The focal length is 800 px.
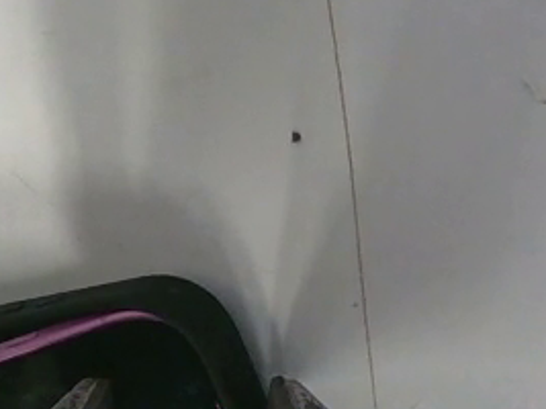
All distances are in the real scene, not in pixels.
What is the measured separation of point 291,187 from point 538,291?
0.043 m

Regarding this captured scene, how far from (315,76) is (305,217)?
0.95 inches

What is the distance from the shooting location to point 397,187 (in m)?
0.130

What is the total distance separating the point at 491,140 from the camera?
0.121 meters

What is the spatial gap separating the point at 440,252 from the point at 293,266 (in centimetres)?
2.6

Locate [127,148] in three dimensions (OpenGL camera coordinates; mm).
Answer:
(-27, 10, -147)

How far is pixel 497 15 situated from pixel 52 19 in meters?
0.075

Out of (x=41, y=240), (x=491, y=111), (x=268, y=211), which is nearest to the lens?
(x=491, y=111)

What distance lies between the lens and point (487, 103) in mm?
120

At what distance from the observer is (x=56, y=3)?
0.464ft

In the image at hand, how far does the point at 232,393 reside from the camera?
0.149 m

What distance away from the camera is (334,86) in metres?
0.128

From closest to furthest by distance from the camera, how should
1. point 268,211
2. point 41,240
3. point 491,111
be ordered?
1. point 491,111
2. point 268,211
3. point 41,240

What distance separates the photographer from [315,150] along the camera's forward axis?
5.22 inches

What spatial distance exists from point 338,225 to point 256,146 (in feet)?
0.063

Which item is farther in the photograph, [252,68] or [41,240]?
[41,240]

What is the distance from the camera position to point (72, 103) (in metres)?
0.148

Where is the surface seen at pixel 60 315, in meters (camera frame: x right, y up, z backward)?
(-0.044, -0.023, -0.160)

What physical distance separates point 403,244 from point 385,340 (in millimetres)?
19

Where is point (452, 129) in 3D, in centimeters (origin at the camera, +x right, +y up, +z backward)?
(2.6, 1.1, -12.3)

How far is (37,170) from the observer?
157 mm

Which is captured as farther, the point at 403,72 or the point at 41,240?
the point at 41,240
